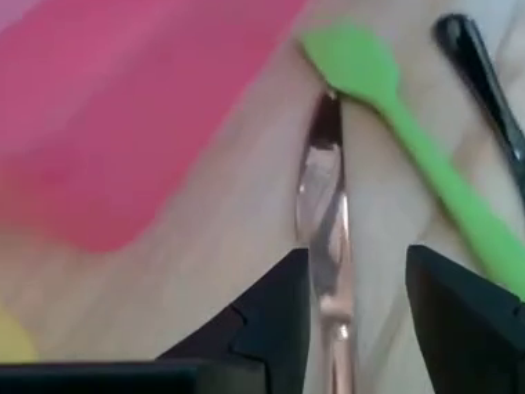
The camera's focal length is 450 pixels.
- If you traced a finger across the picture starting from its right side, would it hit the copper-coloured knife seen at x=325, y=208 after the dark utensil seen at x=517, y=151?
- yes
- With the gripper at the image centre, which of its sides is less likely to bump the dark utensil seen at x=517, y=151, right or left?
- left
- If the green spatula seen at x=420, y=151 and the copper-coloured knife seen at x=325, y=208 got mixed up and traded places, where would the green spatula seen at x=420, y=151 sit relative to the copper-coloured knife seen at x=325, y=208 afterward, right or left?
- left
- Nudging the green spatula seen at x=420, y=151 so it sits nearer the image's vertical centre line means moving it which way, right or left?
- left
